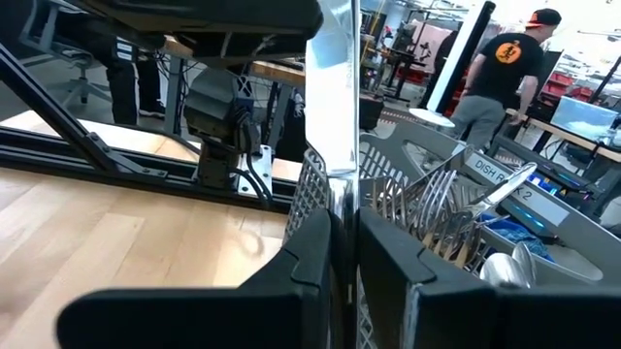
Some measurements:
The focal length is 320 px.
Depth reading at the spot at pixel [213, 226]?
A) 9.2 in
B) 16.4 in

B)

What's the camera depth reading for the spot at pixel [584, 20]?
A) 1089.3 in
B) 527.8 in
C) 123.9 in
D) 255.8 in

C)

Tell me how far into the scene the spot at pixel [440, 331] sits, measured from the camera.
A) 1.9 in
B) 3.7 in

A)

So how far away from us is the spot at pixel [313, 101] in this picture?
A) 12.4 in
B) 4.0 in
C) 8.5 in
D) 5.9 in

B)

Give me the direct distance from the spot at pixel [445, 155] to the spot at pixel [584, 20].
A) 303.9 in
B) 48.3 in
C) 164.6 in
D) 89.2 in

C)

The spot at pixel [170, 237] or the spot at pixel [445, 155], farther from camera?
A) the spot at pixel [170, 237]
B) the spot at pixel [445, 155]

A)

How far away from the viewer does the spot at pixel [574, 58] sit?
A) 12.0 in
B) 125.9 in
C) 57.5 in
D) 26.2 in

B)

